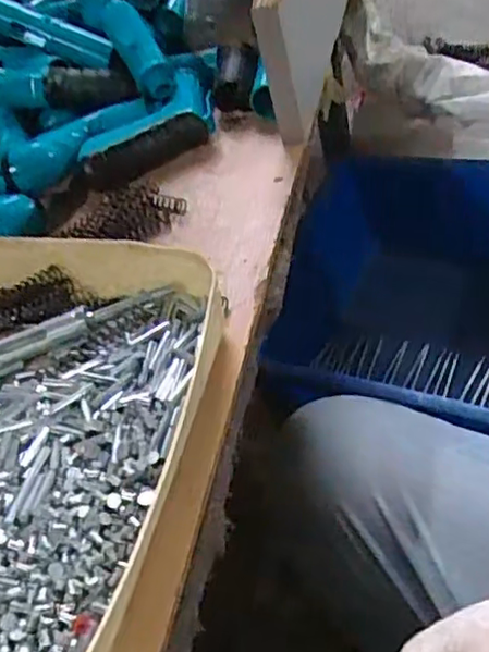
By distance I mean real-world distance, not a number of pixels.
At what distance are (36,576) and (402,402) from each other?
337mm

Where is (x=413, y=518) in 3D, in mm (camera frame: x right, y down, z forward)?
(112, 128, 441)

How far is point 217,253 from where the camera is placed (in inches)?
18.71

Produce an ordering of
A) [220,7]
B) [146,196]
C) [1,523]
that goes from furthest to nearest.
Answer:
1. [220,7]
2. [146,196]
3. [1,523]

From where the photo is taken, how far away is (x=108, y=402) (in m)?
0.38

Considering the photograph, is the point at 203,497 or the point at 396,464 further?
the point at 396,464

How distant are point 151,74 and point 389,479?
374 millimetres

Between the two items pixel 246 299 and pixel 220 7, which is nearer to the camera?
pixel 246 299

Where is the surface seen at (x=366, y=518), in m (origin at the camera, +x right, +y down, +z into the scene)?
(0.083, 0.132, 0.457)

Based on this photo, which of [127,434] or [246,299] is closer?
[127,434]

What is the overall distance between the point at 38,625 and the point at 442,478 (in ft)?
0.90

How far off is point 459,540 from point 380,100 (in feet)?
1.72

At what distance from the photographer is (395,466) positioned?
0.46m

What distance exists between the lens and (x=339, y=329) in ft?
3.02

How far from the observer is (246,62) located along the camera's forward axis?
58.2 cm

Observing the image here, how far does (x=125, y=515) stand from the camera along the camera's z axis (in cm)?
31.5

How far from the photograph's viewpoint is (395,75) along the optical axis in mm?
701

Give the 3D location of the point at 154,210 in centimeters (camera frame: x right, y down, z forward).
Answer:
(-6.6, -8.5, 51.2)

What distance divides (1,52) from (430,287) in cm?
54.0

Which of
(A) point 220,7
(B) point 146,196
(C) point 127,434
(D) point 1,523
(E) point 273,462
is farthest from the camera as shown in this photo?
(E) point 273,462

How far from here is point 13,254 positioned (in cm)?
45.0

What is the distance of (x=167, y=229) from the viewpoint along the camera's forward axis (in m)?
0.51

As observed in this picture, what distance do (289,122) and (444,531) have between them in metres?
0.31
